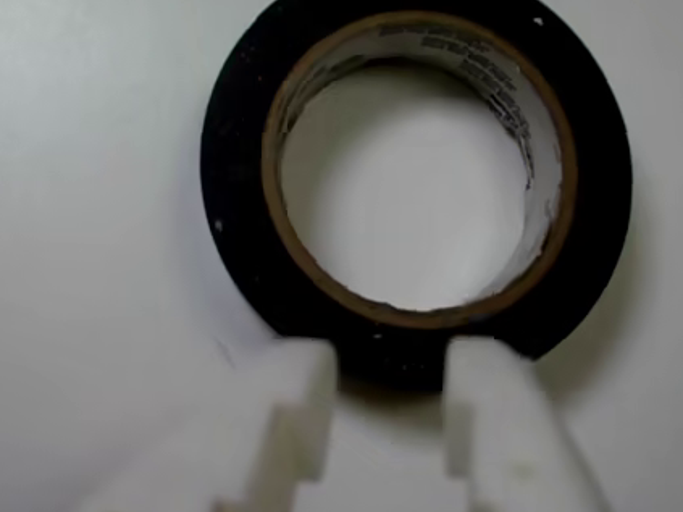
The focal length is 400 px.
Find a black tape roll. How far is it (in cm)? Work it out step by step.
Position in the image: (239, 181)
Edges: (211, 237), (616, 104)
Apparent span = sqrt((616 - 211)^2 + (237 - 104)^2) = 426 px
Actual span: about 18.1 cm
Distance = focal length * actual span / apparent span = 400 * 18.1 / 426 = 17.0 cm
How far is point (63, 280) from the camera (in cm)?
16.9
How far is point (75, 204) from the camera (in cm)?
17.3
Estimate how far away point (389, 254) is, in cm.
18.9
